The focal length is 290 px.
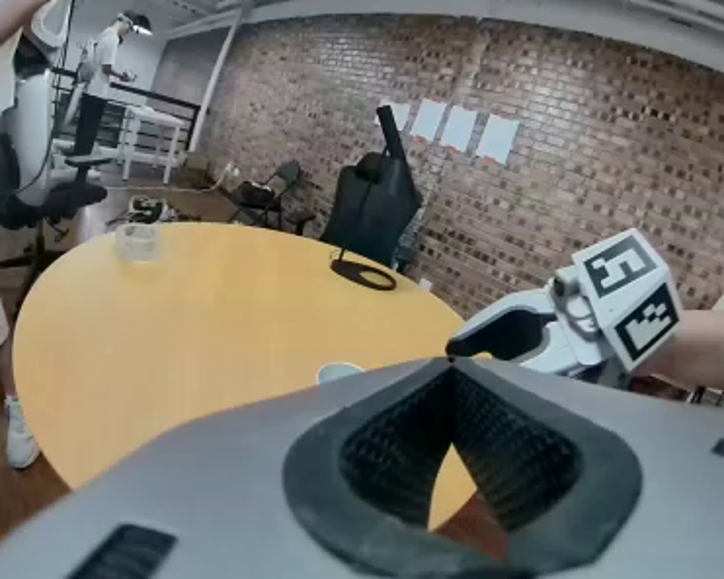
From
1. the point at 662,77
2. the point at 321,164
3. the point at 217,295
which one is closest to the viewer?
the point at 217,295

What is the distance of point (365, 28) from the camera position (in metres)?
2.033

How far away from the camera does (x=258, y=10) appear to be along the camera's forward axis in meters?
3.003

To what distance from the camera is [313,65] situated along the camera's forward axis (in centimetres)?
247.3

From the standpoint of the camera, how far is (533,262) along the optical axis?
5.039 ft

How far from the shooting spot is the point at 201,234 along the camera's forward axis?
0.855m

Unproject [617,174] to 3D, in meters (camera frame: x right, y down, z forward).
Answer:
(1.352, -0.576, 1.105)

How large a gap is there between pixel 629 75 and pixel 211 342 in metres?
2.145

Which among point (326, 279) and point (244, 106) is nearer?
point (326, 279)

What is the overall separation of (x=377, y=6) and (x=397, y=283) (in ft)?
8.569

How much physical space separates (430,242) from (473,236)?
12.39 inches

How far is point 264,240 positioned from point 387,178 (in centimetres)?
44.9

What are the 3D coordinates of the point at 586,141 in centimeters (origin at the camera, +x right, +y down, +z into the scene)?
(122.9, -80.3, 118.1)

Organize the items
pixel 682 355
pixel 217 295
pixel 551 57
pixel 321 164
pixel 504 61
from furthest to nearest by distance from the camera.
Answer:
pixel 321 164, pixel 504 61, pixel 551 57, pixel 217 295, pixel 682 355

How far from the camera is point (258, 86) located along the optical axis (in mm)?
3047

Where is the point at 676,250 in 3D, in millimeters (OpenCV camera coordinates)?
(1586, -114, 968)

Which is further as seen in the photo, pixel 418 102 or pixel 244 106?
pixel 244 106

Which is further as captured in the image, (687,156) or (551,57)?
(551,57)

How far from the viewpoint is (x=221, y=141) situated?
3.618m

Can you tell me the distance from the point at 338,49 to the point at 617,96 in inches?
95.86

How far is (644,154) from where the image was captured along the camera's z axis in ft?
3.197

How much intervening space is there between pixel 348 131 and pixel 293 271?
1.921 m

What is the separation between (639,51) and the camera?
815 millimetres
